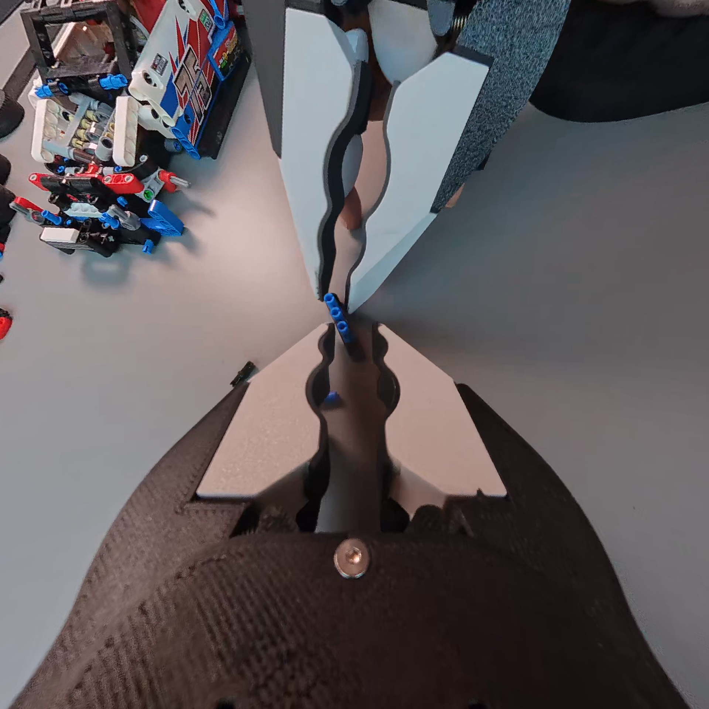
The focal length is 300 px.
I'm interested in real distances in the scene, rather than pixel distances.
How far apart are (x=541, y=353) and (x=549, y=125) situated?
0.137m

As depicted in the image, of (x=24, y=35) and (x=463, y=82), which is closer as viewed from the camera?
(x=463, y=82)

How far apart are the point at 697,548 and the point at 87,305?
33.3 cm

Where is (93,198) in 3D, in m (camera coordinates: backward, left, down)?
(-0.185, 0.162, -0.097)

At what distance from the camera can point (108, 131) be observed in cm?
18.6

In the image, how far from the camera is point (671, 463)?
11.9 cm

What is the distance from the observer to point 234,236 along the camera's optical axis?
0.628 ft

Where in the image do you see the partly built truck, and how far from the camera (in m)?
[115,126], 0.178 m

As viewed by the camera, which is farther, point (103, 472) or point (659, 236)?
point (103, 472)

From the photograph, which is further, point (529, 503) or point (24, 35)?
point (24, 35)

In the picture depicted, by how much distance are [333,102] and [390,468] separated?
0.387 ft

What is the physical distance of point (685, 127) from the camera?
0.508 feet

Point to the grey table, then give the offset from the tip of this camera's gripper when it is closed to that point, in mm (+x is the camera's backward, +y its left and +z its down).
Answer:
[537, 345], offset (12, -86, 10)

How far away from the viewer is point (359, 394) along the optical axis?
15.0cm

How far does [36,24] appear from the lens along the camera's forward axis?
180 millimetres

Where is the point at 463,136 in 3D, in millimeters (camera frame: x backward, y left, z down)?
(-95, -35, -70)

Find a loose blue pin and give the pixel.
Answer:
[331,397]

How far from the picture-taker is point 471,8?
85 mm

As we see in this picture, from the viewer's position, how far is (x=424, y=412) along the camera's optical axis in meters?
0.085

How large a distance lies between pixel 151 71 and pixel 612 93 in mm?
259
